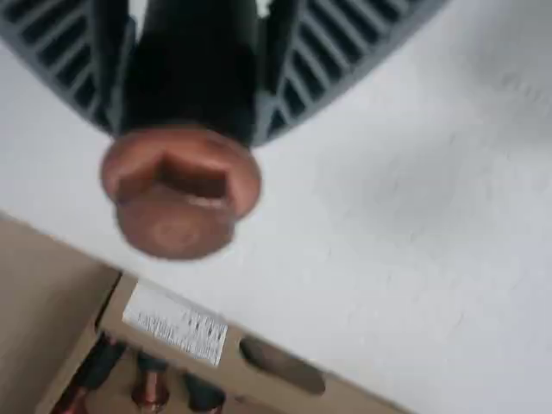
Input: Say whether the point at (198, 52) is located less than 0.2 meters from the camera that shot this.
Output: Yes.
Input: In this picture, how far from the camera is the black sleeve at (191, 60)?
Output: 0.107 meters.
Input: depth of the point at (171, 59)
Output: 0.107 meters.
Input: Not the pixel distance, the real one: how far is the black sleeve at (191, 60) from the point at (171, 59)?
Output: 0.006 meters.
